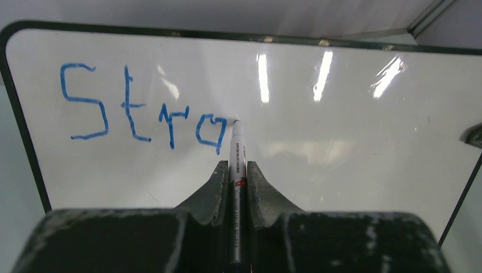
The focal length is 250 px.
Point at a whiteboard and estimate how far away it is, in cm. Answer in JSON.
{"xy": [357, 115], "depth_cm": 21.6}
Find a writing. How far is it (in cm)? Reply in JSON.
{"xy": [166, 116], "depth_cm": 19.4}
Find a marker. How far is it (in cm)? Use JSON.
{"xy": [238, 170], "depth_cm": 12.5}
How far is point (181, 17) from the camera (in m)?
0.402
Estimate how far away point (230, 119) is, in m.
0.202
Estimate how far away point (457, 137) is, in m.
0.241
